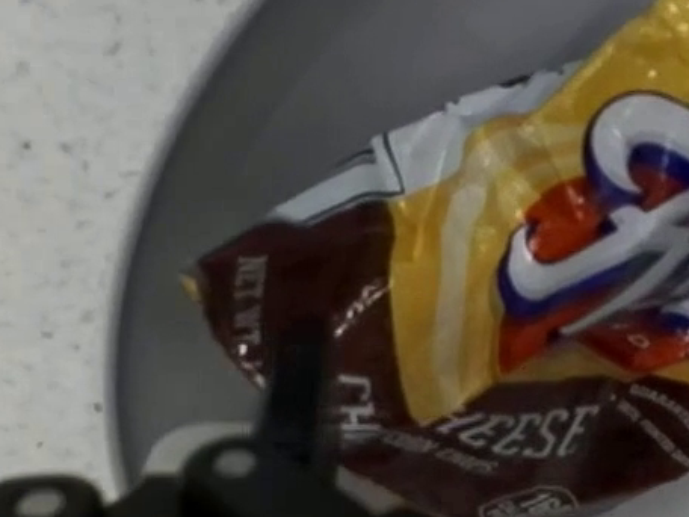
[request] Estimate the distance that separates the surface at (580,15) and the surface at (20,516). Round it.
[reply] About 0.13 m.
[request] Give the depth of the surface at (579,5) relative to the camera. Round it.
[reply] About 0.19 m.
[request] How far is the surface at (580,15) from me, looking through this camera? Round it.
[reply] About 0.19 m.
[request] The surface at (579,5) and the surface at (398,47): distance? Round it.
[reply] About 0.03 m.
